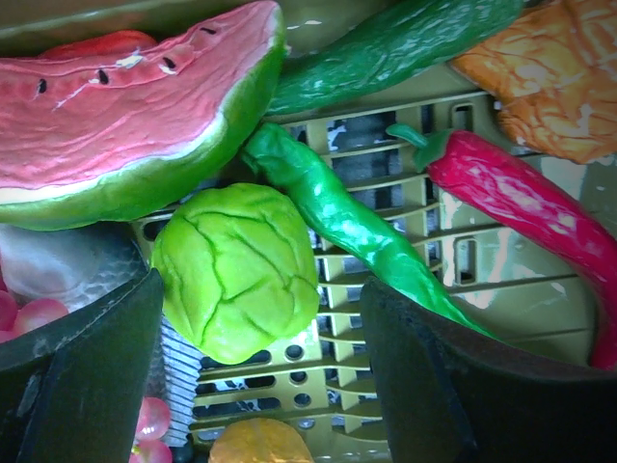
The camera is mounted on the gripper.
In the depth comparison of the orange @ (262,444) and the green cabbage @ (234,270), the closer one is the green cabbage.
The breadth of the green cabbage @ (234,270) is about 56 millimeters.
